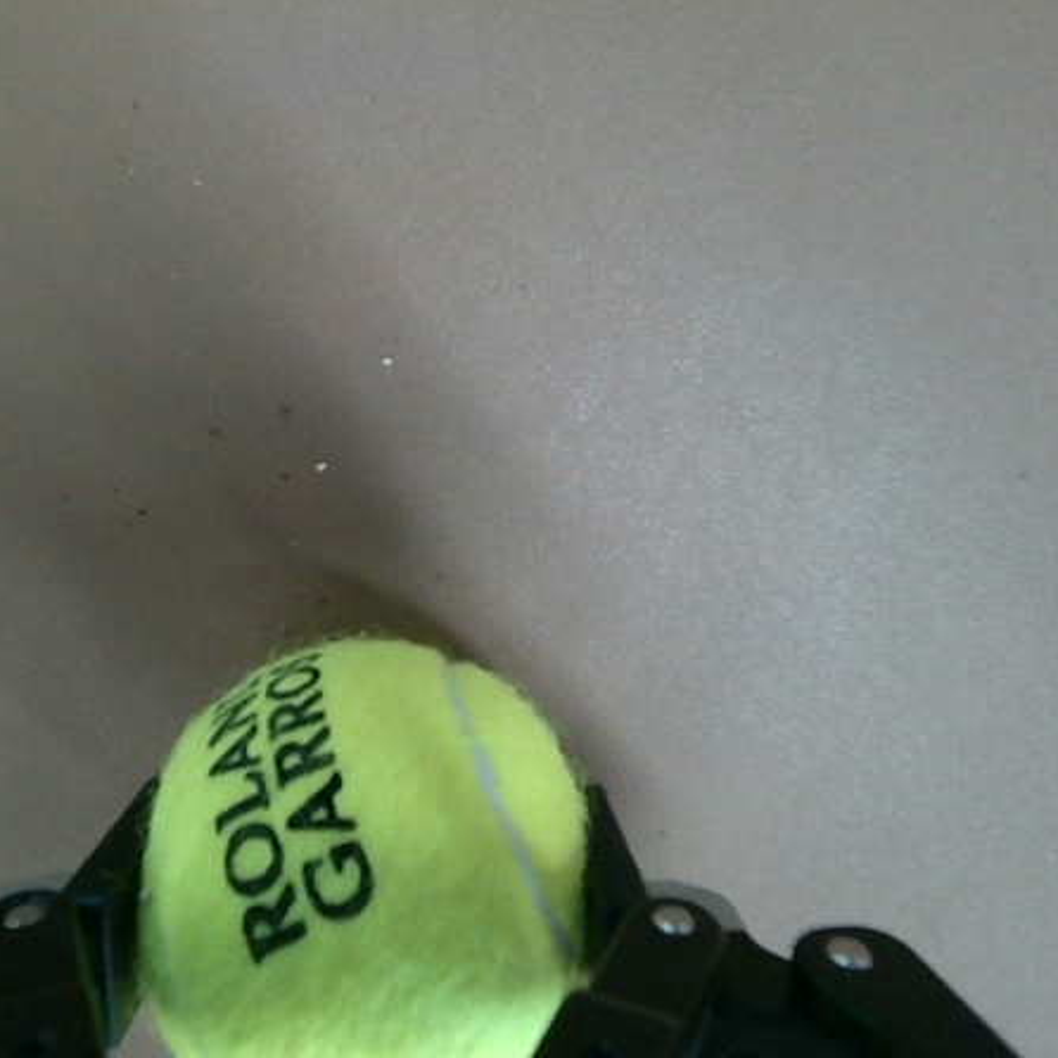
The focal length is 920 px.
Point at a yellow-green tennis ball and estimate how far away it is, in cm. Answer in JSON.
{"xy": [366, 862], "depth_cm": 11.4}
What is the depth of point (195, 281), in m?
0.162
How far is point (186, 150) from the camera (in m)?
0.161
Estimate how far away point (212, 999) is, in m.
0.111
